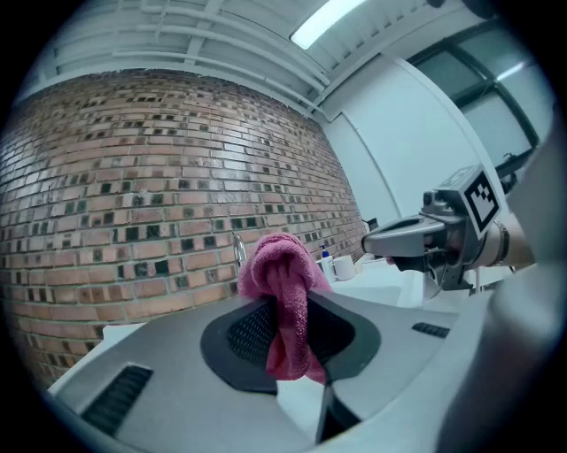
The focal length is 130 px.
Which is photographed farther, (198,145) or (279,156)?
(279,156)

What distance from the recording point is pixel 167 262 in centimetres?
34.7

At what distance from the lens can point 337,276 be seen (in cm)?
54.0

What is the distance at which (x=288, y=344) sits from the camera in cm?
8.6

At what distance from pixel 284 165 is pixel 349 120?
1.248 meters

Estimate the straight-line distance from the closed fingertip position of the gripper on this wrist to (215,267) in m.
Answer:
0.432

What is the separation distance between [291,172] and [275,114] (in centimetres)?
68.3

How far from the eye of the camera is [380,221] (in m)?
1.210

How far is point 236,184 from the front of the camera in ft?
1.938

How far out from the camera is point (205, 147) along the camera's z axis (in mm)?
538

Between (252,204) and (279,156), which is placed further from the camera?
(279,156)

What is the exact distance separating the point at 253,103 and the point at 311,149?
0.653 metres

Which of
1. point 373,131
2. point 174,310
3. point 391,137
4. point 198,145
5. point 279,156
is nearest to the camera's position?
point 174,310

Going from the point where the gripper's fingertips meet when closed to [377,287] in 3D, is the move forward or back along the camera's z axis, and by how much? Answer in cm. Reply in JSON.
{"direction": "forward", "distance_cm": 25.3}

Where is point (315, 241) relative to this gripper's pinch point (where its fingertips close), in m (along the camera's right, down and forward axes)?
(0.177, 0.053, 0.679)

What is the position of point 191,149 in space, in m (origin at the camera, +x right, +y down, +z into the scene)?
(-0.430, -0.344, 0.493)

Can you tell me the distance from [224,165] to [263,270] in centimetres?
64.4

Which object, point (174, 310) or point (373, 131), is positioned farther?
point (373, 131)

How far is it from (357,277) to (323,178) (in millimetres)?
862

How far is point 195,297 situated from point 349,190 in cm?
155.7

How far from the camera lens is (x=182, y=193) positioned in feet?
1.427

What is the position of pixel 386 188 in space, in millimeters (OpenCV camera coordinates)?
(1017, -366, 1126)

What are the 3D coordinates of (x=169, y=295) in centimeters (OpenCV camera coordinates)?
(-37.1, 23.1, 31.8)

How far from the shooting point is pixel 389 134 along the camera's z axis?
0.994 metres

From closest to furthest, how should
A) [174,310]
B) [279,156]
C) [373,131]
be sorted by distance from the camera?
[174,310] < [279,156] < [373,131]

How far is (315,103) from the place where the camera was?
4.696ft

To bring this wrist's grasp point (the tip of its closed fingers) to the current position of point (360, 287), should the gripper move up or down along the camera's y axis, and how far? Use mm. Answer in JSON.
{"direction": "down", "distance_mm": 172}
